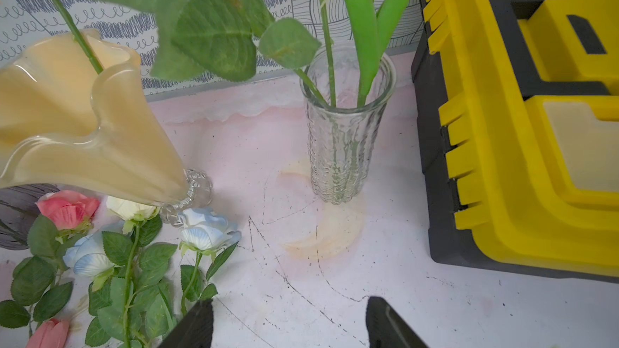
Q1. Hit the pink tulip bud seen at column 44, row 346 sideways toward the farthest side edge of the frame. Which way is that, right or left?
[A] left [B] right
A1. B

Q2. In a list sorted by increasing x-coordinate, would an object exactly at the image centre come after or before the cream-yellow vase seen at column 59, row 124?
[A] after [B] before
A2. A

